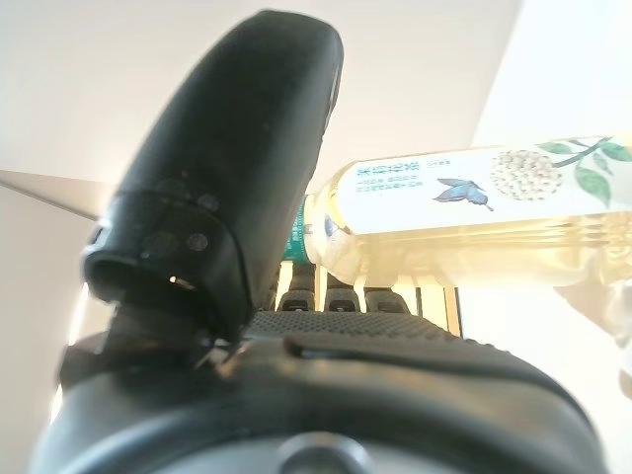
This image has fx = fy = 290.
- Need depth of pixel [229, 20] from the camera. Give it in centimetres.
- Its depth is about 24.2 centimetres.
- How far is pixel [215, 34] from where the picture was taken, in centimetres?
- Close to 25.4 centimetres.
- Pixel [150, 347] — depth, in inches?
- Around 2.1 inches.
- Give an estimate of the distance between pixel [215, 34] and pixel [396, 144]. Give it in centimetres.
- ~24.6 centimetres
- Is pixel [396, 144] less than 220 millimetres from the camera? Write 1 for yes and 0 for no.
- 0
